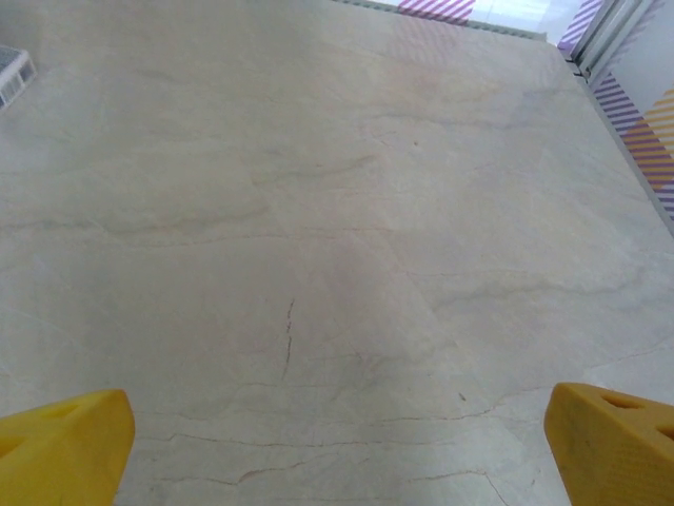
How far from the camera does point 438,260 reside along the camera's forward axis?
0.26m

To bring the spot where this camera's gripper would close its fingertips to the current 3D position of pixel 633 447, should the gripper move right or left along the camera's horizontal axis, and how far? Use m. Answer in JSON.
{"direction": "right", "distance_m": 0.048}

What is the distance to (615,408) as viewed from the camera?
0.08 metres

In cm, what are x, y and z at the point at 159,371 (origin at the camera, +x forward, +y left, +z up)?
(19.4, 8.1, -5.5)

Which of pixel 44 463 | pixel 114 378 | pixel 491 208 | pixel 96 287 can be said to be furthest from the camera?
pixel 491 208

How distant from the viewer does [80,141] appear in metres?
0.27

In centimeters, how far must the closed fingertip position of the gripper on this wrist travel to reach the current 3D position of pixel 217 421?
11.5

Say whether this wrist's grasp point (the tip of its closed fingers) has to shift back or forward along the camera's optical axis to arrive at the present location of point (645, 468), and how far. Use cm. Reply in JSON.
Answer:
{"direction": "back", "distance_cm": 2.7}

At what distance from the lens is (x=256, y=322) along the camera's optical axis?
21.8cm

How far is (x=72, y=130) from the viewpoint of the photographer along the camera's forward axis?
0.888 feet

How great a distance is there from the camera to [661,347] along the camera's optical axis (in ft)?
0.84

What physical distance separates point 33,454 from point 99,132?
261 millimetres

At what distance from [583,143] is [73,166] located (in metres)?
0.41

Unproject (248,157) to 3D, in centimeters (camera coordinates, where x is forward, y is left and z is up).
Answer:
(28.6, 5.8, 6.7)

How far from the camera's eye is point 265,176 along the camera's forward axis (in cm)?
27.9

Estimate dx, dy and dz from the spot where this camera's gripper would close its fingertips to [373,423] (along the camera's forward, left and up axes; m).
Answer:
(0.106, -0.018, -0.046)

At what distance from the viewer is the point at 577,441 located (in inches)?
3.25

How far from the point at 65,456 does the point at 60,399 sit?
0.432 feet

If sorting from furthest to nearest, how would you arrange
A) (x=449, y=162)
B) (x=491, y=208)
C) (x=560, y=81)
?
1. (x=560, y=81)
2. (x=449, y=162)
3. (x=491, y=208)

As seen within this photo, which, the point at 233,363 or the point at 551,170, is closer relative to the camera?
the point at 233,363

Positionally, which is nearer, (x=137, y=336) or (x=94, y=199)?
(x=137, y=336)

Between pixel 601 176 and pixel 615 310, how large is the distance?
14.0 centimetres

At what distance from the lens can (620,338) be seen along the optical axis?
0.26 meters

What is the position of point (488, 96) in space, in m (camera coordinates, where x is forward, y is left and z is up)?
(0.394, -0.149, 0.151)

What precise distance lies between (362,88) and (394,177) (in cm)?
10.9

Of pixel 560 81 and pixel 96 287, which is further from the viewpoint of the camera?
pixel 560 81
